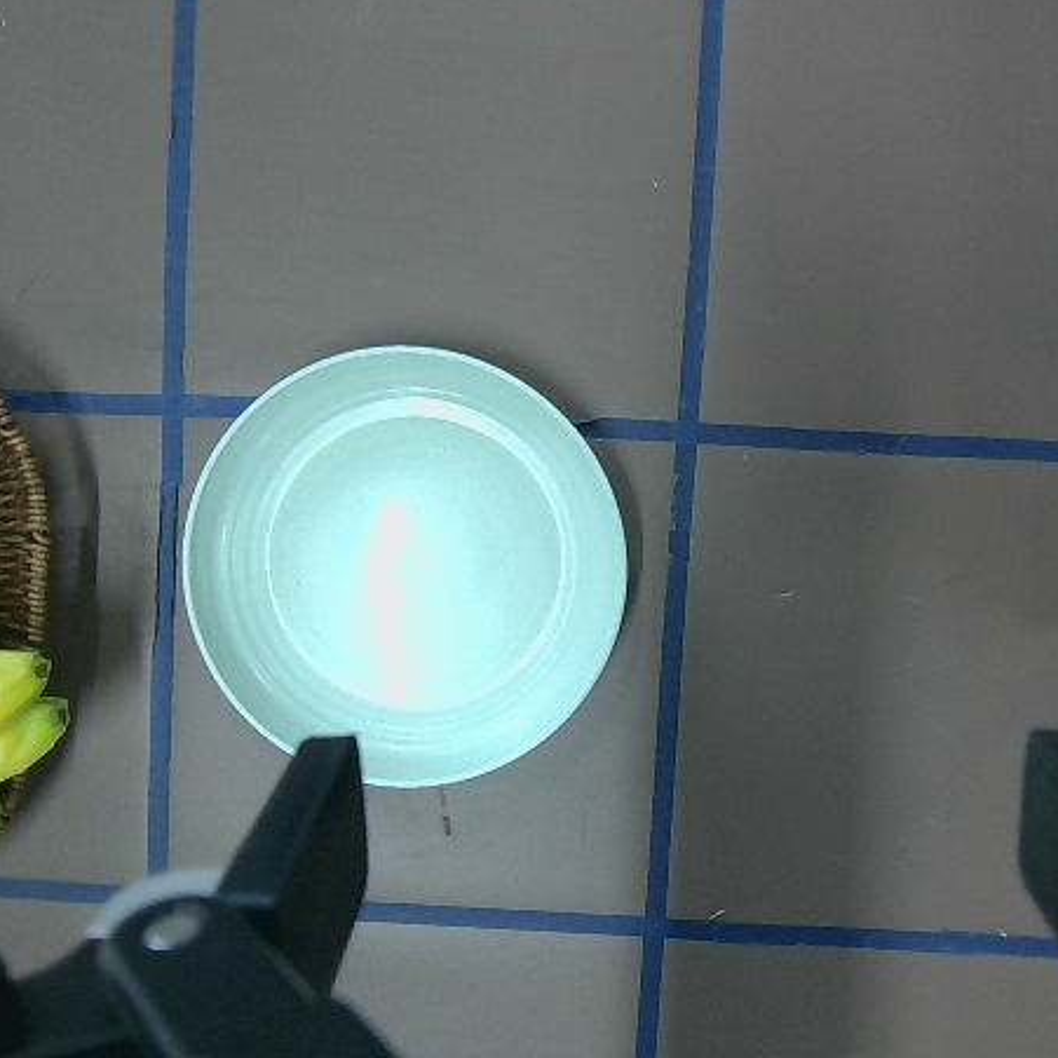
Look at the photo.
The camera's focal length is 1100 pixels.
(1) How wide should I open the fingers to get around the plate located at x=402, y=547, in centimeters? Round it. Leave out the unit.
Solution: 20
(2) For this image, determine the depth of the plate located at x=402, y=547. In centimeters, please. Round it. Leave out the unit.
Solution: 51
